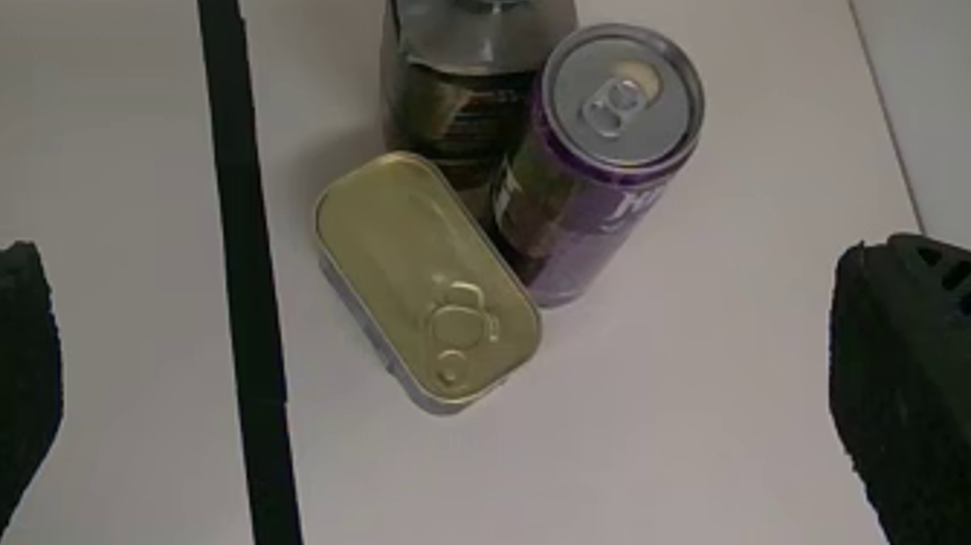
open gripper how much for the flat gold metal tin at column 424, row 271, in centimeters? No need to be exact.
Just about 6cm.
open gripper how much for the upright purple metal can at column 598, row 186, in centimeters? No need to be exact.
Just about 5cm.
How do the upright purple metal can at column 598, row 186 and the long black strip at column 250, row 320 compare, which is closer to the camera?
That's the upright purple metal can.
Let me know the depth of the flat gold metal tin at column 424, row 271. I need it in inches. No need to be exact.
17in, roughly.
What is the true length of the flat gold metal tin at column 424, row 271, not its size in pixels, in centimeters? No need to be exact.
I'd put the flat gold metal tin at column 424, row 271 at 10cm.
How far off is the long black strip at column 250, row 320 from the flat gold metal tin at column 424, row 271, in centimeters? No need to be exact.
Roughly 8cm in a straight line.
